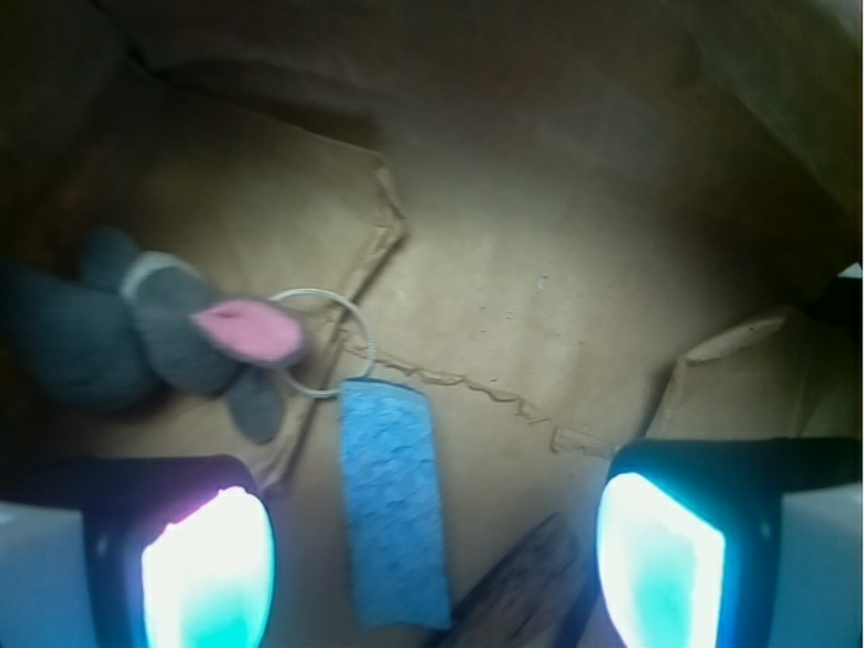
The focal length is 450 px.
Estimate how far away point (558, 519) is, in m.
0.134
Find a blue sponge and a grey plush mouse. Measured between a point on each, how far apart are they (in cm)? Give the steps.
Blue sponge: at (393, 504), depth ≈ 11.6 cm
Grey plush mouse: at (150, 331), depth ≈ 10.7 cm
Offset in the image plane ≈ 7.5 cm
Depth offset = 11.6 − 10.7 = 0.9 cm
Total distance = √(offset in the image plane² + depth offset²) = √(7.5² + 0.9²) = 7.6 cm
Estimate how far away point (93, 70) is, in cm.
11.6
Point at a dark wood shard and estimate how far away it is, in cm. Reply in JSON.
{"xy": [520, 594], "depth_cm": 12.7}
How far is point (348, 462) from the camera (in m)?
0.115
